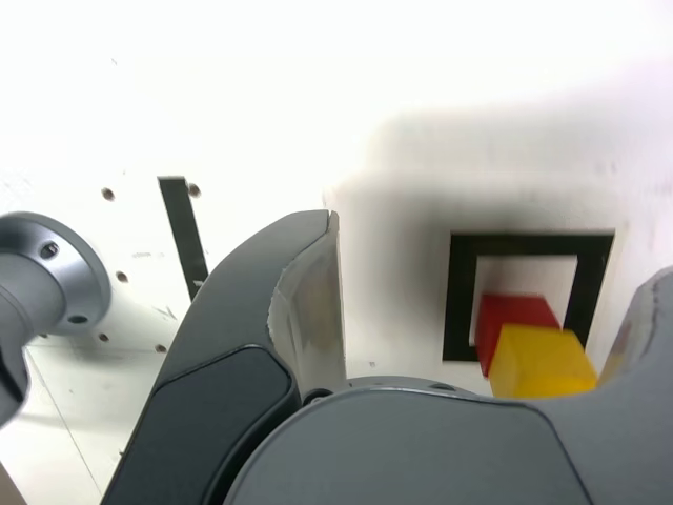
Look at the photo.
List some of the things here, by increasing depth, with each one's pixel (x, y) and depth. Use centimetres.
- yellow block: [528, 361], 21.5 cm
- red block: [495, 310], 26.0 cm

